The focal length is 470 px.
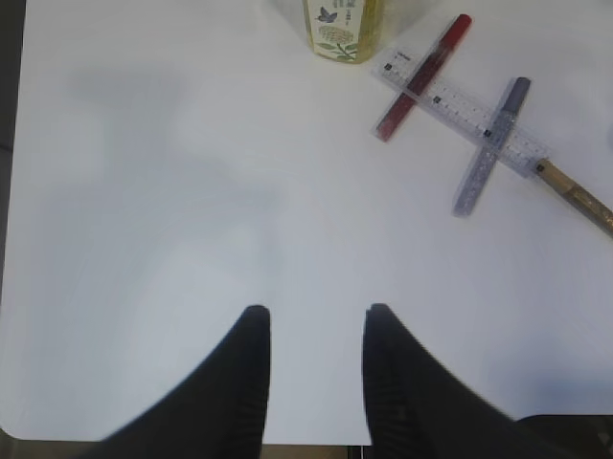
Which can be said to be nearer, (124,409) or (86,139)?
(124,409)

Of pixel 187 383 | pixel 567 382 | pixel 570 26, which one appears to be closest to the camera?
pixel 187 383

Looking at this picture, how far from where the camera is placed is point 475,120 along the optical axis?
1.327 feet

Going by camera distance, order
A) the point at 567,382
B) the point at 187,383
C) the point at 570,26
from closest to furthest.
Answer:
the point at 187,383, the point at 567,382, the point at 570,26

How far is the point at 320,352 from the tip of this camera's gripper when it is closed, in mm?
280

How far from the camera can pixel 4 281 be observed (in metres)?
0.414

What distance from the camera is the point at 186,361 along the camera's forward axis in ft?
1.292

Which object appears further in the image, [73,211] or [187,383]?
[73,211]

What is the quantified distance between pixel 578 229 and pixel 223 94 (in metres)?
0.322

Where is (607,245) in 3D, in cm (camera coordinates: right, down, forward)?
(24.3, 2.6, 38.5)

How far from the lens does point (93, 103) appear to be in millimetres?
431

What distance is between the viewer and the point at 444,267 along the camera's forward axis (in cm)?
39.1

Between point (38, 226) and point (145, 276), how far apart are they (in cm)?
10.7

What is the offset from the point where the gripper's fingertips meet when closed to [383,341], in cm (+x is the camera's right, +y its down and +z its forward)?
(1.3, -0.6, -2.4)

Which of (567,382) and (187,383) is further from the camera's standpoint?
(567,382)

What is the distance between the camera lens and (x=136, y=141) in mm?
423

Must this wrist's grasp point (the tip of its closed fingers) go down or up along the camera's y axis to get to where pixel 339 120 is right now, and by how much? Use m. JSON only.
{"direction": "up", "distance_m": 0.113}

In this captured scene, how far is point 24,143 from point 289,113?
242 millimetres

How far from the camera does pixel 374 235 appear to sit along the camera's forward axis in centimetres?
39.8

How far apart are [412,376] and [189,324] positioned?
0.341 meters

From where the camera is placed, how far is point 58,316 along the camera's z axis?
407 millimetres

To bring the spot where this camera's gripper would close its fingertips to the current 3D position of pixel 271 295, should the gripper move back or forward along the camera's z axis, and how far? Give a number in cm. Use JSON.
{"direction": "forward", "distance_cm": 27.6}

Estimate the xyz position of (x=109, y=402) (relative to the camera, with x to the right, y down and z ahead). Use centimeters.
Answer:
(-16.3, 15.6, 39.4)

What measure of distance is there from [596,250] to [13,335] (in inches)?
19.34

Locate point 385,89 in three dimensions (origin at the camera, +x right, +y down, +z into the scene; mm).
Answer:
(69, -109, 415)

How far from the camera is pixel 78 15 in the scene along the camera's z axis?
17.50 inches

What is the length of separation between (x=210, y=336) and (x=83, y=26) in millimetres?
309
